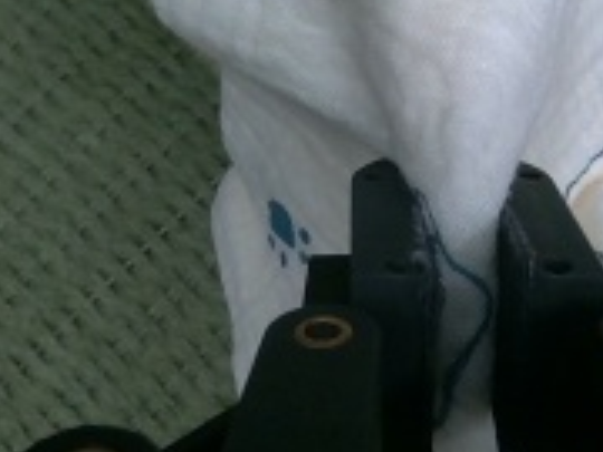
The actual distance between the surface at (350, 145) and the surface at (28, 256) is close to 23.2 cm.
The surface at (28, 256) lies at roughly 31.6 cm from the camera.
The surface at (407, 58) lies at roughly 8.8 cm from the camera.
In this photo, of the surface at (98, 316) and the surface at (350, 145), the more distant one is the surface at (98, 316).
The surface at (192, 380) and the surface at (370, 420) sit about 25.5 cm from each other.
